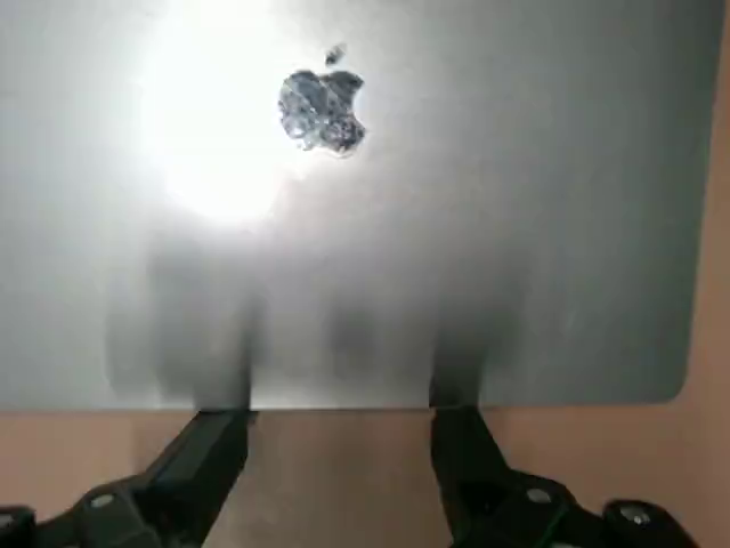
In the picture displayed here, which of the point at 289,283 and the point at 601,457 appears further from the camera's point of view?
the point at 601,457

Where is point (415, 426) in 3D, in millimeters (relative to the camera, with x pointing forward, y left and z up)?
(166, -18, -56)

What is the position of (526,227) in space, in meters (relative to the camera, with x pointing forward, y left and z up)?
(0.165, -0.059, 0.019)

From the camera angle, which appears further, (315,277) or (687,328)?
(687,328)

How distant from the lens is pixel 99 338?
15.0cm

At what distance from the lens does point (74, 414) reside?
0.496 feet

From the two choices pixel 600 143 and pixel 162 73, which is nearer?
pixel 162 73

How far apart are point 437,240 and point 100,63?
0.415 feet

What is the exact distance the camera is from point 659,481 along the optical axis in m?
0.18

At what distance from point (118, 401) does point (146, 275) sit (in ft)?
0.15

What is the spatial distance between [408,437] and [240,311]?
78mm

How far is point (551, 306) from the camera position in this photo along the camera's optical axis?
167 millimetres

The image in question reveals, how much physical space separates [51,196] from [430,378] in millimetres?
143

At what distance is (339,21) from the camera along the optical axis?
15.0 centimetres

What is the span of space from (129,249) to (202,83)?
0.06m

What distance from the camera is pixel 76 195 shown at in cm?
14.4

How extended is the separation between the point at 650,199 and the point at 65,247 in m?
0.21

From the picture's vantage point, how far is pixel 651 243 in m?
0.17

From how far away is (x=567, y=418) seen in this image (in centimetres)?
17.2

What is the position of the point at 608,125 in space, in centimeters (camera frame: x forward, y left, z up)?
(16.6, -9.1, 5.8)

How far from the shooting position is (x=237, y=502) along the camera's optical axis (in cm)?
16.1
